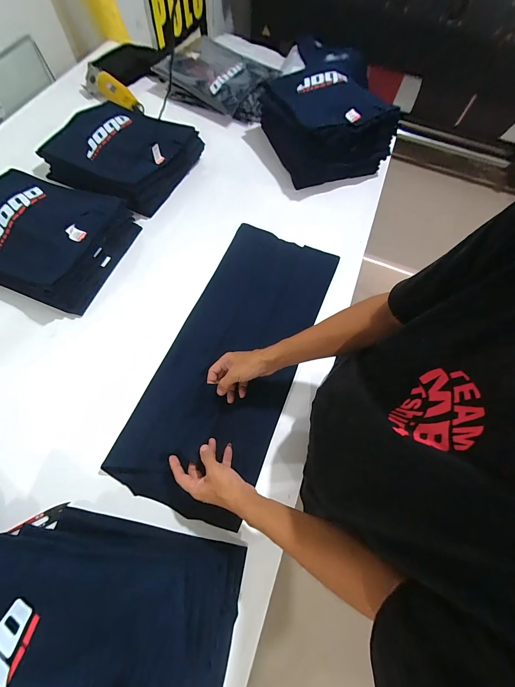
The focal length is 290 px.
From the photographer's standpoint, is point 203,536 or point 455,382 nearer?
point 455,382

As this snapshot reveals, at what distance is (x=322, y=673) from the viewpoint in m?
1.129

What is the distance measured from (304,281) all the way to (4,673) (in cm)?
81.3

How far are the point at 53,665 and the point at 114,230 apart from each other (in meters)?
0.779

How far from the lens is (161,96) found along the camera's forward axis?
3.404ft

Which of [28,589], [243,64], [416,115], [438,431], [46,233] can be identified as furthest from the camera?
[416,115]

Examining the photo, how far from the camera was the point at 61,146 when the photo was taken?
801 millimetres

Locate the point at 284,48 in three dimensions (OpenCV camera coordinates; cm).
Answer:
(12.1, -134.2, 130.5)

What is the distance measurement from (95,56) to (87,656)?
5.550ft

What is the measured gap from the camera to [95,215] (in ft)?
2.293

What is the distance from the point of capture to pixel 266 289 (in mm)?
765

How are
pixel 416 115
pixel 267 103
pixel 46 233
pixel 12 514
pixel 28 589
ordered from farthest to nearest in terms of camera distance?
1. pixel 416 115
2. pixel 267 103
3. pixel 46 233
4. pixel 12 514
5. pixel 28 589

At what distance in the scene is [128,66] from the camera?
1026 millimetres

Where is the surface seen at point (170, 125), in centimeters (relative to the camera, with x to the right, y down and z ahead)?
(-26.4, -65.8, 86.8)

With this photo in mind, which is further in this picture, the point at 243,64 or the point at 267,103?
the point at 243,64

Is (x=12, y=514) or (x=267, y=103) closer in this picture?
(x=12, y=514)

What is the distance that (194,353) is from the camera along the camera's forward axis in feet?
2.246

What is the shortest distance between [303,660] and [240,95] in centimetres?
212.7

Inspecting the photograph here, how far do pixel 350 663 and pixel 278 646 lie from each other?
11.53 inches

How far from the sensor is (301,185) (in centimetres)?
89.8

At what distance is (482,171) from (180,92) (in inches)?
87.81

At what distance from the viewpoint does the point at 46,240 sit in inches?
25.72

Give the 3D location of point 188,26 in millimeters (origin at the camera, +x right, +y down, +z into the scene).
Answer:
(-443, -2030, 1837)
